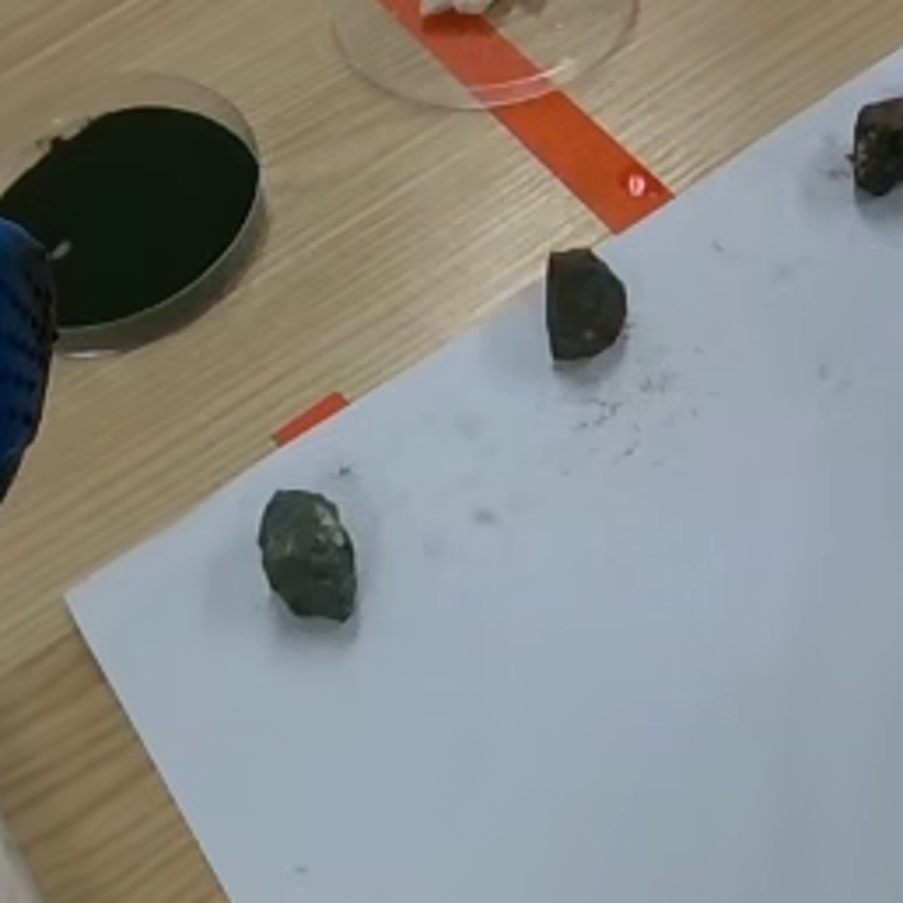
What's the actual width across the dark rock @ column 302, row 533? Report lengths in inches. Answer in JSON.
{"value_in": 0.7}
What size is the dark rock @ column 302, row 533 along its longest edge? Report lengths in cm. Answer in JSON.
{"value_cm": 2.7}
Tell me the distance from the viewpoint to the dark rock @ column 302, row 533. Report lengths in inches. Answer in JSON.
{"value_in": 11.7}
